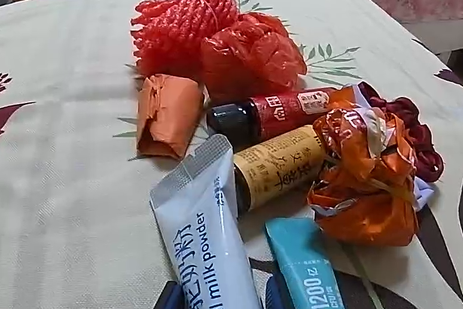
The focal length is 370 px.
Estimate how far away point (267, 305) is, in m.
0.114
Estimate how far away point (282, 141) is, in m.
0.150
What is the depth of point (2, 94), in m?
0.206
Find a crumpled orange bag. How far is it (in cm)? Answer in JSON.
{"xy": [368, 181], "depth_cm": 12.7}
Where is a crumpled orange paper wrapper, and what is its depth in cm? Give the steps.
Location: (168, 118)
Opposite edges: (137, 113), (200, 121)
Apparent size = sqrt((200 - 137)^2 + (121 - 113)^2) = 64 px
Actual size ≈ 3.2 cm
Distance = focal length * actual size / apparent size = 370 * 3.2 / 64 = 18.5 cm
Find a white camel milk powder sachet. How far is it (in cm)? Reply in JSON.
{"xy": [213, 270], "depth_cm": 10.8}
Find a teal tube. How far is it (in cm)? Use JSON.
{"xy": [311, 270], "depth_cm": 13.0}
